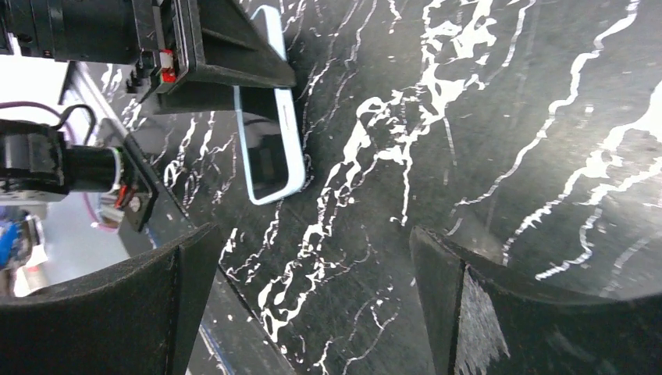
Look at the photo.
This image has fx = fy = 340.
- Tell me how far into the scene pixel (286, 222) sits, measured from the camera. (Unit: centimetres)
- Roughly 28.4 cm.
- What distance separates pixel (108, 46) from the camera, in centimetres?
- Roughly 20.2 cm.
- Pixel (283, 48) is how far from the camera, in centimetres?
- Roughly 25.8 cm.
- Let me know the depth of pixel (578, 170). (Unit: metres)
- Roughly 0.167 m.
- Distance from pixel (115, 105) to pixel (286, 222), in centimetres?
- Roughly 38.5 cm.
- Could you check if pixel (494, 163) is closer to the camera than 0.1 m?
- No.
